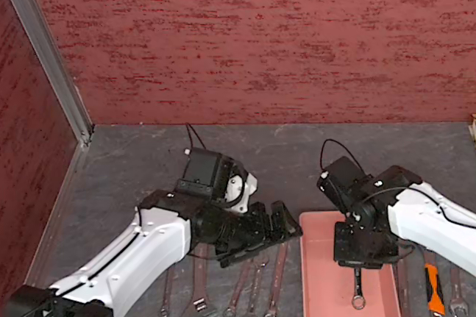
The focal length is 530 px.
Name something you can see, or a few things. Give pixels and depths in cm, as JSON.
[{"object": "small combination wrench in box", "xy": [165, 312], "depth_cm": 94.3}]
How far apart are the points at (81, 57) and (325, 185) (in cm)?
67.1
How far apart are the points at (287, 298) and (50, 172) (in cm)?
58.4
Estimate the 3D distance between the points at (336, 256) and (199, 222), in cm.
25.3
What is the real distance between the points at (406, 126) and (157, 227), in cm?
77.3
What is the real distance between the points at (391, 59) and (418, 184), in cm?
52.4
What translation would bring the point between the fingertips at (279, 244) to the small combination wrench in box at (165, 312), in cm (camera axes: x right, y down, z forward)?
-20.7, 12.8, 5.2
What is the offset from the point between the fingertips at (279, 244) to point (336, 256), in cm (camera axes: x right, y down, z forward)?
9.2, 1.1, -6.1
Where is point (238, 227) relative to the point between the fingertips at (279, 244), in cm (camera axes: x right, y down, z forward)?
-5.4, -3.9, -11.0
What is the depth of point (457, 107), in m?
1.231
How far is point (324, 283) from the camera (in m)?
0.976
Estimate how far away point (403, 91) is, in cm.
118.9
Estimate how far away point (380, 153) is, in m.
1.192
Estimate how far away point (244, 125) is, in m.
1.255
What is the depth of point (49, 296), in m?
0.479
